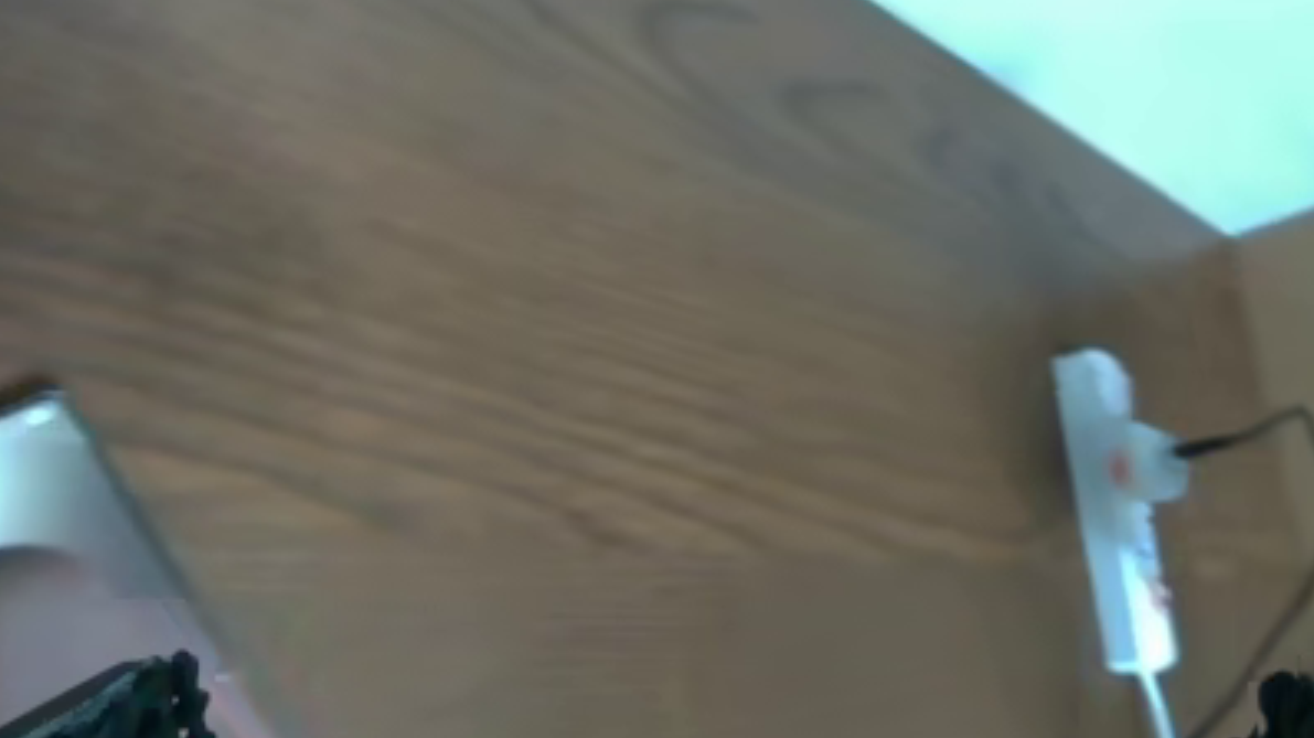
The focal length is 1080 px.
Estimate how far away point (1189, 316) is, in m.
0.966
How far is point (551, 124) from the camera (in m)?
0.447
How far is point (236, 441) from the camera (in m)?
0.316
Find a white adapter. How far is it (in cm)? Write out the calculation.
Pixel: (1123, 464)
Opposite edges: (1108, 357), (1162, 670)
Size in pixels = √((1162 − 1108)² + (670 − 357)²) = 318 px
Actual size ≈ 20.4 cm
Depth = focal length × actual size / size in pixels = 1080 × 20.4 / 318 = 69.3 cm
